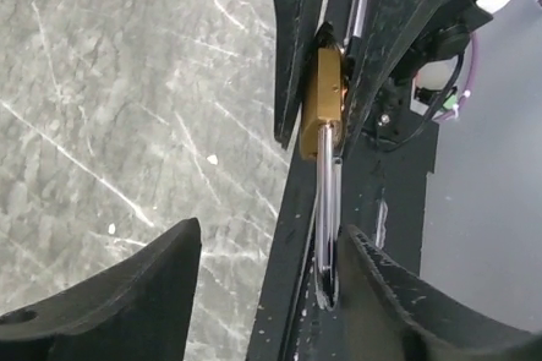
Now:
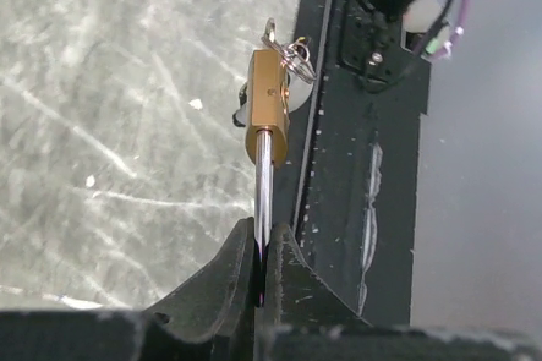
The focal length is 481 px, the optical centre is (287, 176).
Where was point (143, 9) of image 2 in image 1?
[169, 73]
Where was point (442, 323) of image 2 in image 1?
out of view
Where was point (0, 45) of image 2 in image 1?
[42, 105]
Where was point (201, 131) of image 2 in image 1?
[215, 185]
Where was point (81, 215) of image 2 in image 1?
[101, 260]
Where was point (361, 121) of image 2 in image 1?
[368, 178]
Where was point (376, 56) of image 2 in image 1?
[384, 118]
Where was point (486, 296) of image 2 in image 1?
hidden
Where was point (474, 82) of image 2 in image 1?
[481, 142]
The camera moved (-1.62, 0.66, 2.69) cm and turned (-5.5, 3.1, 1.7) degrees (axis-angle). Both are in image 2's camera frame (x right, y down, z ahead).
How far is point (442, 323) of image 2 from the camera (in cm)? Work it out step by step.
Same point in image 1: out of view, so can't triangulate
Estimated depth ≈ 44.5 cm
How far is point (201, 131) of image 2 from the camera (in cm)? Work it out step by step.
Same point in image 1: (215, 185)
Lens distortion: small
Corrected for the turn = (215, 185) rotated by (5.5, -3.1, -1.7) degrees = (188, 141)
Parallax in x = 188 - 201 = -13 px
Pixels from centre = 188 - 287 = -99 px
Depth = (focal length × move right - pixels from centre × move ahead) / parallax = (481 × (-1.62) - (-99) × 2.69) / (-13) = (-779.22 - (-266.31)) / (-13) = -512.91 / (-13) = 39.5 cm
